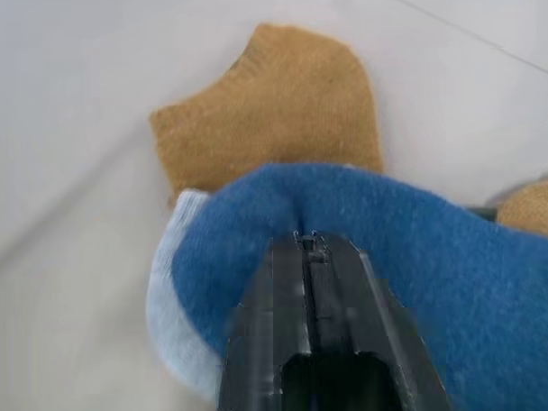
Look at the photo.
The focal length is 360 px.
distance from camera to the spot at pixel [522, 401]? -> The spot at pixel [522, 401] sits about 86 millimeters away.
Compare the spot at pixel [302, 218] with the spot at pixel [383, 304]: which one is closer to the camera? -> The spot at pixel [383, 304] is closer.
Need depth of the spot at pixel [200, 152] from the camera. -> I'd say 139 millimeters.
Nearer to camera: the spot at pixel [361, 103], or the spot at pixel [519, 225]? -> The spot at pixel [519, 225].
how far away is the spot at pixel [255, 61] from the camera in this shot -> About 160 millimeters from the camera.
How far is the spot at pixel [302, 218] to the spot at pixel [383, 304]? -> About 42 millimeters apart.
